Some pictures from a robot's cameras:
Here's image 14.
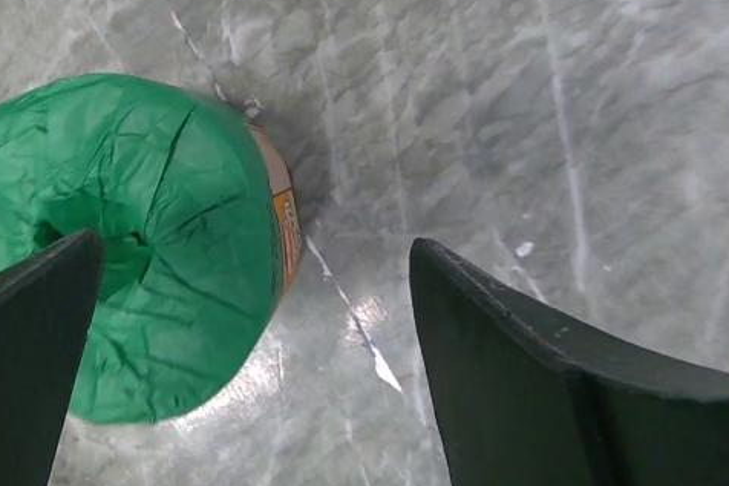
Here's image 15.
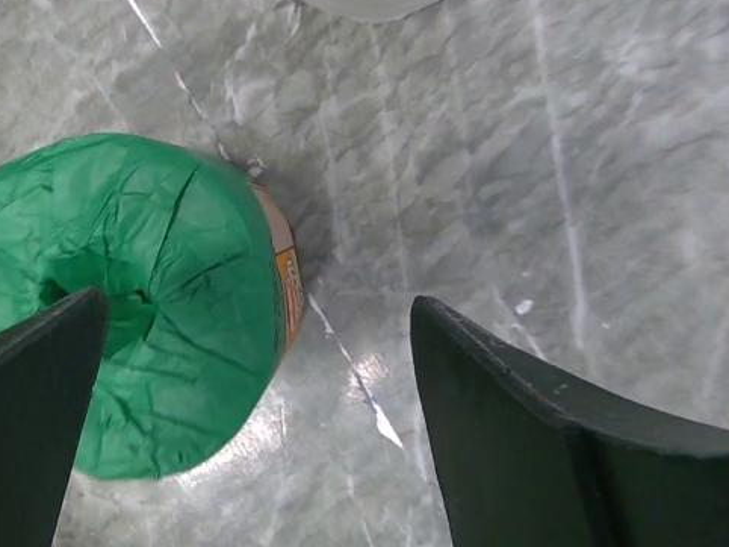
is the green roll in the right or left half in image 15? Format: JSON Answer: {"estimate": "left"}
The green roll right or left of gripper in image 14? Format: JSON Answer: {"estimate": "left"}
